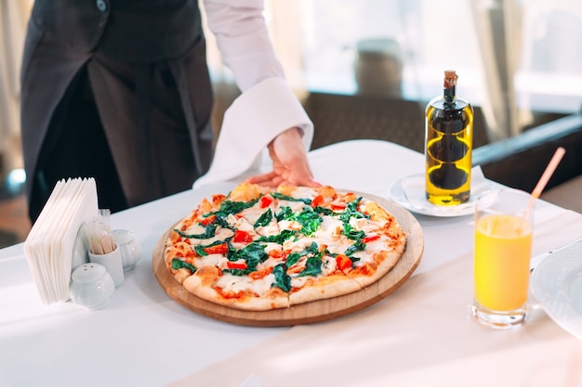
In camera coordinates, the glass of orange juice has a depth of 1.20 m.
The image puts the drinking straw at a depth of 1.17 m.
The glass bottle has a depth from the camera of 1.48 m.
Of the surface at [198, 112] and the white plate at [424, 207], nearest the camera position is the white plate at [424, 207].
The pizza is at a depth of 1.38 m.
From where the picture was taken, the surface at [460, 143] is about 1.48 m away.
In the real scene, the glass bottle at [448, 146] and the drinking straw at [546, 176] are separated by 0.32 m, point to point.
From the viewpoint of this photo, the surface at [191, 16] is 1.89 m away.
